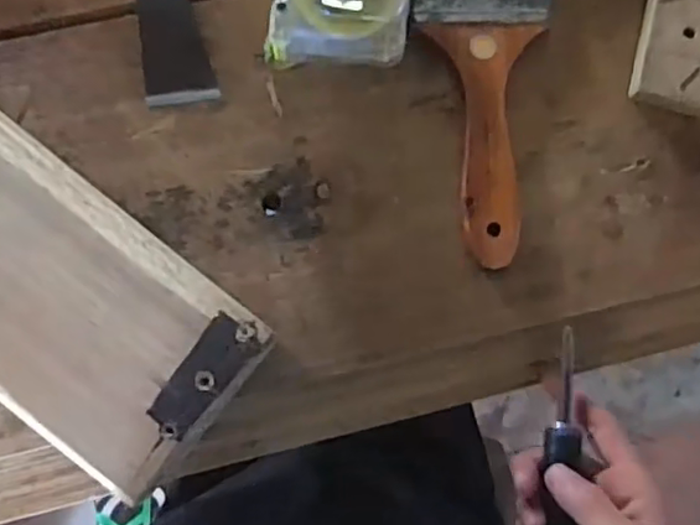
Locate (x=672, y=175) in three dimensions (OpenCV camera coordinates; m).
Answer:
(0.170, -0.045, 0.373)

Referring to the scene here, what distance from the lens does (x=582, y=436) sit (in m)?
0.351

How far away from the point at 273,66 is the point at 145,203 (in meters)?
0.095

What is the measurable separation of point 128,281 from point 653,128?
276mm

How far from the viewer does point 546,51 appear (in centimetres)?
37.9

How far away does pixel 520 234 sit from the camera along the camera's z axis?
36.1 centimetres

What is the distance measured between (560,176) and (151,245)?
8.11 inches

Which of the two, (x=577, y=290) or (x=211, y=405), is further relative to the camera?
(x=577, y=290)

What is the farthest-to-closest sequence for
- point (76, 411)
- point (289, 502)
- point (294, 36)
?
point (289, 502) → point (294, 36) → point (76, 411)

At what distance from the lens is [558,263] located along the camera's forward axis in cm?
36.1

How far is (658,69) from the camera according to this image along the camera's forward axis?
364mm

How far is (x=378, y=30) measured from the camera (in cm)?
35.1

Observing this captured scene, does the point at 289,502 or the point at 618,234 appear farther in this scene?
the point at 289,502

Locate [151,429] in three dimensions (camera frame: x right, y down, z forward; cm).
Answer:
(-8.5, 7.3, 30.9)

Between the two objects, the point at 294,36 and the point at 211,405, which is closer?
the point at 211,405

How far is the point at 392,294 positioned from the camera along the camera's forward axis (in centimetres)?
36.2

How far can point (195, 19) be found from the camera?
15.07 inches

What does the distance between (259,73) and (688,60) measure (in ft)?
0.718

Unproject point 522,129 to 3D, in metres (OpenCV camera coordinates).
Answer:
(0.090, -0.068, 0.372)

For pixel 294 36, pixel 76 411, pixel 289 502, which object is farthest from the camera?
pixel 289 502

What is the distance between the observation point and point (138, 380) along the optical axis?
312 mm

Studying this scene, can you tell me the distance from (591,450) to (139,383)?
0.221 meters

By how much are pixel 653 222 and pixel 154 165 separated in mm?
258
